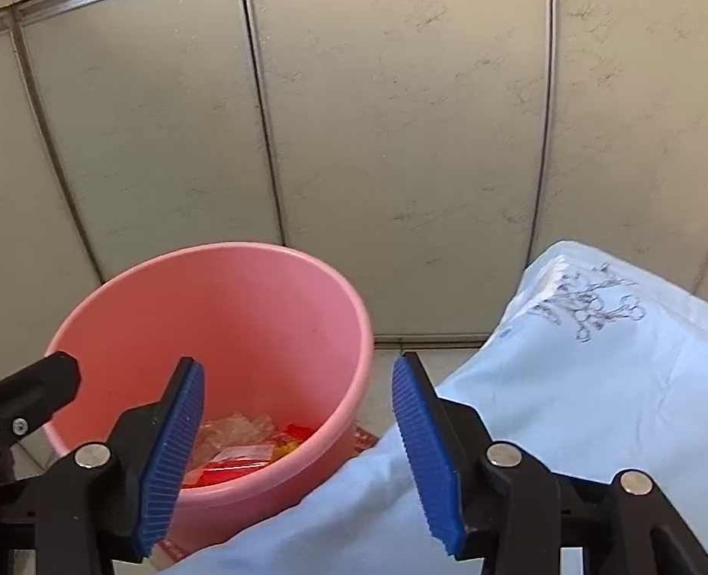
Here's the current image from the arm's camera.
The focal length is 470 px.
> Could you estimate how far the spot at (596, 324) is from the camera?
Maybe 27.2 centimetres.
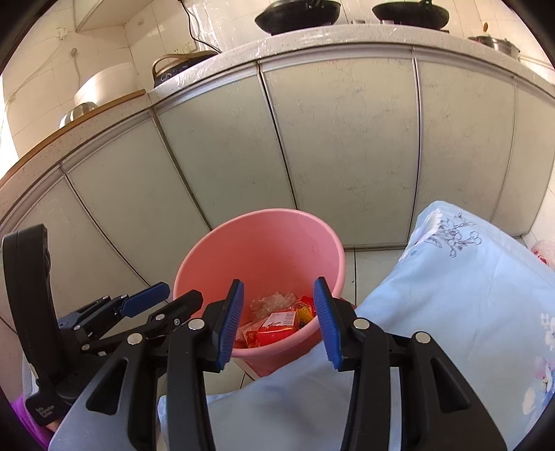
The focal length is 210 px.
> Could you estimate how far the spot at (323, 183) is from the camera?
Maybe 61.9 centimetres.
